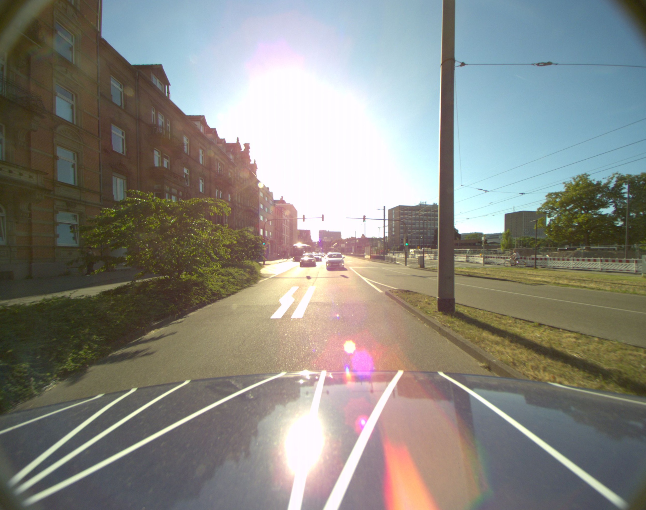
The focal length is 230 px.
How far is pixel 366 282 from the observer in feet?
36.6

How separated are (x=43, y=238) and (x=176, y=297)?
1270cm

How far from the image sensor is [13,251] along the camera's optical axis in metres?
11.1

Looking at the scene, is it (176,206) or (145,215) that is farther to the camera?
(176,206)

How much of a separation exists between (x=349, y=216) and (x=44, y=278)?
2371 cm

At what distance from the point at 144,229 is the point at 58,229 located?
11.6 m

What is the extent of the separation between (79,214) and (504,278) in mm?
25511

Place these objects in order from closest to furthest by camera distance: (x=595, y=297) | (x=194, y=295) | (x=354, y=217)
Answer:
(x=194, y=295) → (x=595, y=297) → (x=354, y=217)

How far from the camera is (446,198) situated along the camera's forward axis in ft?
16.2

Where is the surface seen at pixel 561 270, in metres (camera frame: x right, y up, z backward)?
(19.09, -1.04, -18.26)

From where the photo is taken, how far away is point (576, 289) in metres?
9.53

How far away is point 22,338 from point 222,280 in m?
6.27

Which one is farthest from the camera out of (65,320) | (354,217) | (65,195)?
(354,217)

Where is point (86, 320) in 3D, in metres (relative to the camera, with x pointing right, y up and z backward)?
(-4.08, -1.09, -3.90)

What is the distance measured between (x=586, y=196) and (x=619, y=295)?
240 feet

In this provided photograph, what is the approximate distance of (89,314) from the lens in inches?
153

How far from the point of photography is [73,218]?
14.0 metres

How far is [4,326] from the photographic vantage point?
3.20 meters

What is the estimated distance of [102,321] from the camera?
12.8ft

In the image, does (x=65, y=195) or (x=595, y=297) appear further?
(x=65, y=195)

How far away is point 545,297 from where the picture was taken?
25.8ft

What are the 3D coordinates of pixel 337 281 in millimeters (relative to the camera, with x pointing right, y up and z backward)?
(677, -1254, -11812)
